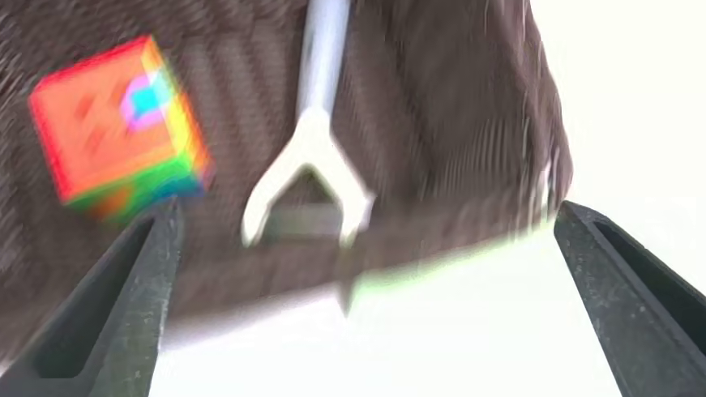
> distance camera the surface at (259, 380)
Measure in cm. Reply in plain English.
Estimated at 27.3 cm.
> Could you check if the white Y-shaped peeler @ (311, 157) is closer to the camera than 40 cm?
Yes.
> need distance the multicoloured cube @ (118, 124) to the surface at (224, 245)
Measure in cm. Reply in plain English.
Straight line: 8.4 cm.
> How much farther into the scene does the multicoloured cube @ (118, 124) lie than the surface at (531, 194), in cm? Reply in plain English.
About 4.2 cm.
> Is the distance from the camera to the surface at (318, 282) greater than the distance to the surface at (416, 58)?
No.
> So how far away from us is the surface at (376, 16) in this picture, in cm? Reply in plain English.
It's about 31.7 cm away.
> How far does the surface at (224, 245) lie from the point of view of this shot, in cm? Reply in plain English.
Approximately 28.2 cm.
